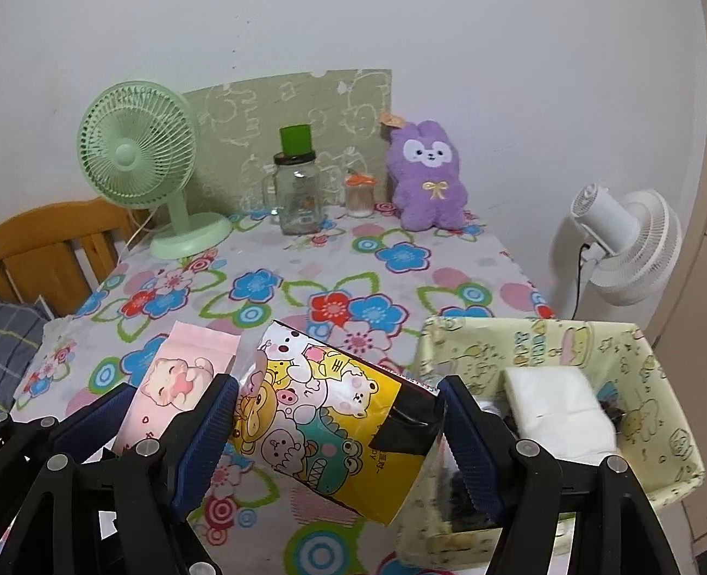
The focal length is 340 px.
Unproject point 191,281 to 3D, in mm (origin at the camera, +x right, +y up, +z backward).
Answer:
(-247, 10, -471)

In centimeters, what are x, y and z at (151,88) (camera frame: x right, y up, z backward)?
(-28.4, 28.9, -35.4)

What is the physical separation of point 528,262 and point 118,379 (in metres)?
0.898

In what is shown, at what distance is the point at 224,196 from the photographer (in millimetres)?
670

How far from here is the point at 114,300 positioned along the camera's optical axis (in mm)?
437

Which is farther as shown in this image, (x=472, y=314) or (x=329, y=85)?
(x=329, y=85)

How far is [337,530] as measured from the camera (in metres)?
0.193

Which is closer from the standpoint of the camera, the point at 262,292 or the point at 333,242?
the point at 262,292

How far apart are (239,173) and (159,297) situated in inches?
12.99

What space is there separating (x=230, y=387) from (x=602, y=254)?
787 millimetres

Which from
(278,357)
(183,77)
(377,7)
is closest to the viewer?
(278,357)

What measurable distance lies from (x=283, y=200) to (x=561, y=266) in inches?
29.57

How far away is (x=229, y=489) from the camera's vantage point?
217 mm

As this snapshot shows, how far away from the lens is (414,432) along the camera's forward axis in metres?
0.096

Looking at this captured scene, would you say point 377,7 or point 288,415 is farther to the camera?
point 377,7

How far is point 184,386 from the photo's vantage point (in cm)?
12.5

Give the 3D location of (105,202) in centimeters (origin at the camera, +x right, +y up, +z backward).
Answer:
(-56.9, 20.1, -60.1)

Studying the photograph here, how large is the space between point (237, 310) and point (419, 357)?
279mm

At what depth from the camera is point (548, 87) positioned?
0.549 m

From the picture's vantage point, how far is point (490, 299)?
1.335 feet

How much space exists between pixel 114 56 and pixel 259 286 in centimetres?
62.6

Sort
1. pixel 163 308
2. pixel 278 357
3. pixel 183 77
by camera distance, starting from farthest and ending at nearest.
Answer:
pixel 183 77 → pixel 163 308 → pixel 278 357

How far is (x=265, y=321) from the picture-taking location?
0.388m
